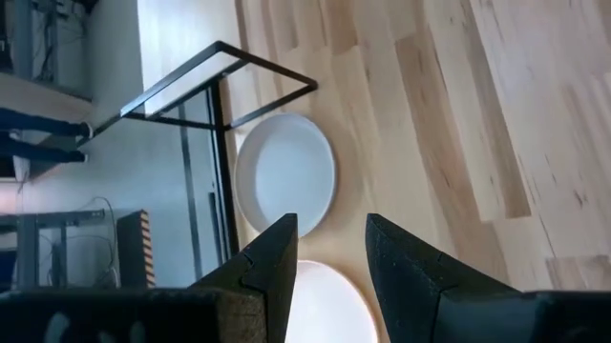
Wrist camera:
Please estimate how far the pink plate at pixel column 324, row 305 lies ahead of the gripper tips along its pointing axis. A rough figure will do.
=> Still 24 cm.
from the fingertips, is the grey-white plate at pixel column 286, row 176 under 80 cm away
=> yes
